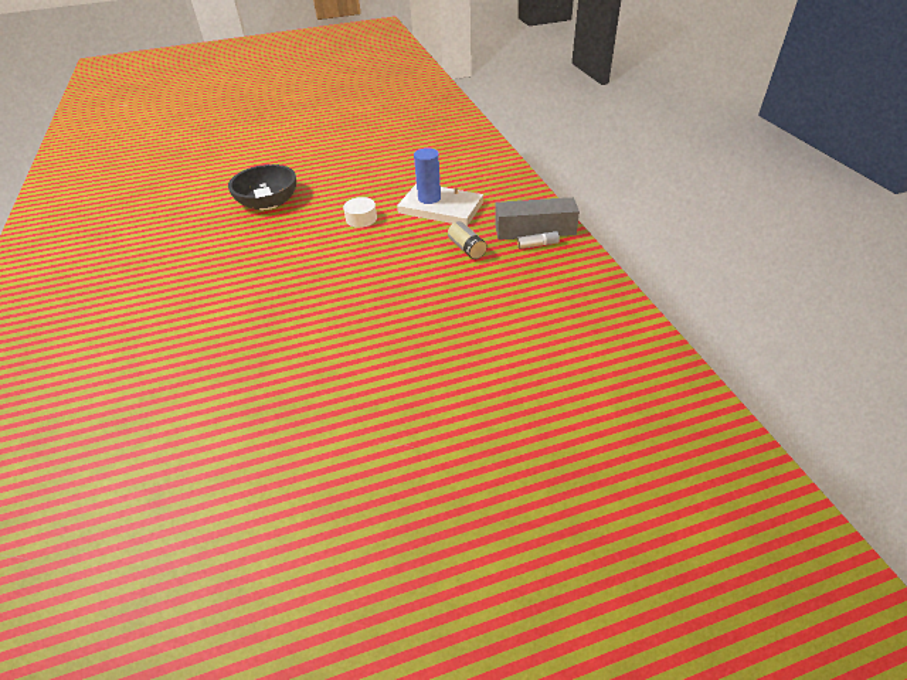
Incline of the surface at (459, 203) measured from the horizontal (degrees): 0°
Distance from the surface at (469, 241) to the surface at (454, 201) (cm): 11.2 cm
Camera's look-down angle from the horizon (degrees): 45°
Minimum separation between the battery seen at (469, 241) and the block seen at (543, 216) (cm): 2.9 cm
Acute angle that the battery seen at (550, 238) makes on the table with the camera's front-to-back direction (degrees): 80°
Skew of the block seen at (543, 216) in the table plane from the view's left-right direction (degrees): 3°
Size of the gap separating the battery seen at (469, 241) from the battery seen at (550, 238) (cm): 3.9 cm
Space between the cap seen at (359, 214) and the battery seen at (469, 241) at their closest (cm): 11.1 cm
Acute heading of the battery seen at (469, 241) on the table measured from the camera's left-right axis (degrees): 59°
